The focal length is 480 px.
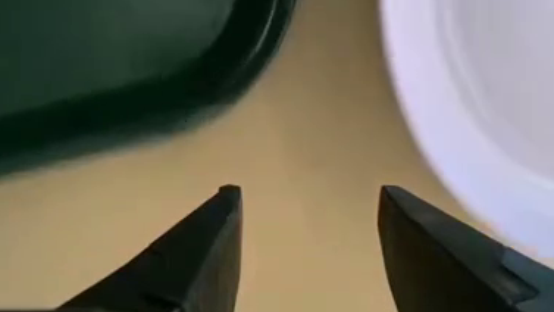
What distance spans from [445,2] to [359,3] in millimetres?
37

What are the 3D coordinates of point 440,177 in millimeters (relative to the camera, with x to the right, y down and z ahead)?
(75, 10, 219)

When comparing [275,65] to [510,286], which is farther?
[275,65]

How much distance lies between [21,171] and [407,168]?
0.176m

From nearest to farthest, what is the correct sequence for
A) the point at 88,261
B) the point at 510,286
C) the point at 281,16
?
the point at 510,286
the point at 281,16
the point at 88,261

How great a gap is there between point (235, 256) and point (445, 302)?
0.039m

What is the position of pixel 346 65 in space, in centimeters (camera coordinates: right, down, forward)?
(3.0, -3.9, 20.6)

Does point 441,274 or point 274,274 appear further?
point 274,274

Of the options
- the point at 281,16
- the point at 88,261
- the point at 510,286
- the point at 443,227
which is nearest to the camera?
the point at 510,286

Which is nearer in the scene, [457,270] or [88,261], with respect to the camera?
[457,270]

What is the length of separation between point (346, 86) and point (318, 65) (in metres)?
0.016

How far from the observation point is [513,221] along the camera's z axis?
0.729ft

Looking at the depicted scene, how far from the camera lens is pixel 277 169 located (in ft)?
0.718

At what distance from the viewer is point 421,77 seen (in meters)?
0.207

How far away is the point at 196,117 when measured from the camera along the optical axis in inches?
8.17

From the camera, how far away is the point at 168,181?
217 millimetres

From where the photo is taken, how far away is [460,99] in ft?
0.696

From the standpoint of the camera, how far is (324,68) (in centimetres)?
20.6

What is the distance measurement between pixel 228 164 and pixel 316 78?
5.5 cm

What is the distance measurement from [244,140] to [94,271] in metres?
0.098

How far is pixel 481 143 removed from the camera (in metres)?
0.218

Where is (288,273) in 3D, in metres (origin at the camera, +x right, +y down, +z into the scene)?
(0.006, 0.057, 0.237)

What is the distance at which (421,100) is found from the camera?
0.689 ft
